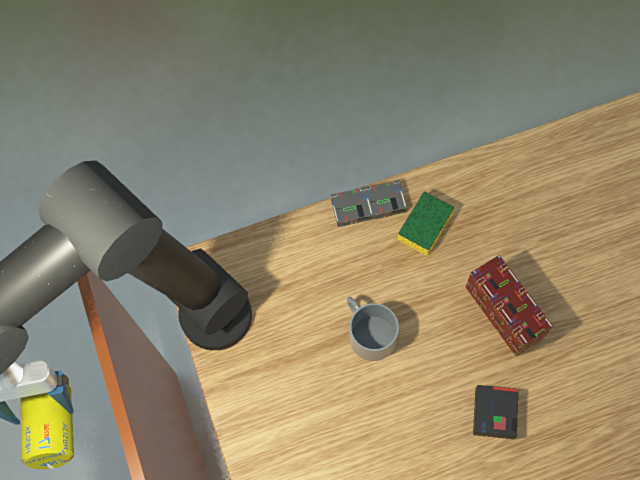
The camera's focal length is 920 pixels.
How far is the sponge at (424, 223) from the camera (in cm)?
180.7
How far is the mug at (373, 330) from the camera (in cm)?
165.9
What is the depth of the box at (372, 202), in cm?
178.8
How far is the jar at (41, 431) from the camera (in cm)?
135.3
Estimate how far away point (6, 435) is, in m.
2.544
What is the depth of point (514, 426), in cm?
161.4
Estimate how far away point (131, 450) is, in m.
1.544
